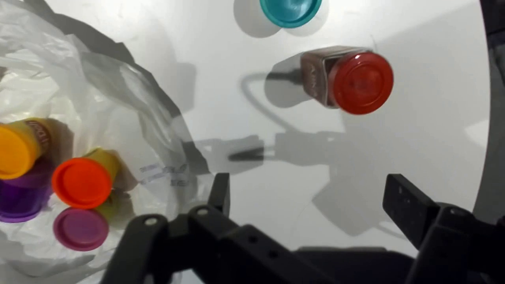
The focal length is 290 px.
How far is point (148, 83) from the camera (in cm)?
28.4
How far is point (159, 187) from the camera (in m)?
0.302
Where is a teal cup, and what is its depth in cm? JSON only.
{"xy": [291, 12], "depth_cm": 23.2}
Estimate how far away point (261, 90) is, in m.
0.307
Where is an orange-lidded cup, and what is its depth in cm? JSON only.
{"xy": [82, 182], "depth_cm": 27.5}
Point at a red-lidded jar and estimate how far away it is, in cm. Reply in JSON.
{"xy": [361, 82], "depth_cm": 20.0}
